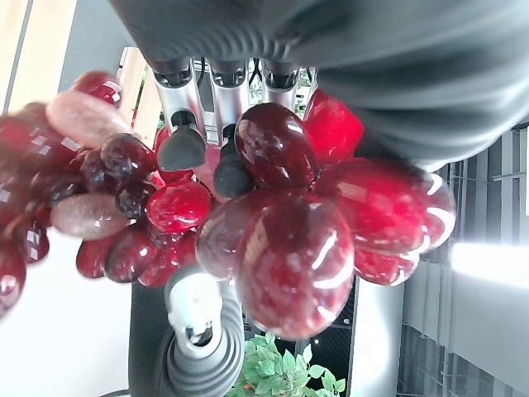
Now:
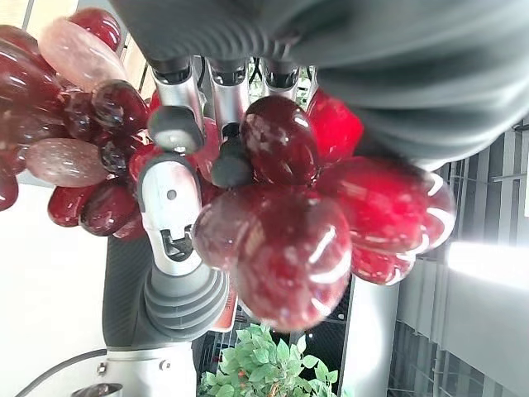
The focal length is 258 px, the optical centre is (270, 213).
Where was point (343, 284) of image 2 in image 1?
moved
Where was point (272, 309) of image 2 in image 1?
moved
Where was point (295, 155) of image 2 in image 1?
moved
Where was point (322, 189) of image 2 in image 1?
on the gripper
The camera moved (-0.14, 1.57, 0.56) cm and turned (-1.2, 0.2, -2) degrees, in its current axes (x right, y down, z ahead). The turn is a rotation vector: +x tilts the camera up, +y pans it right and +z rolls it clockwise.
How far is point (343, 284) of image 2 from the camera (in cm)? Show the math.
Same point in image 1: it moved, so can't triangulate
Depth by eye ≈ 6.2 cm
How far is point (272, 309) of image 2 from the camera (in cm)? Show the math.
Same point in image 1: it moved, so can't triangulate
Depth by eye ≈ 5.7 cm
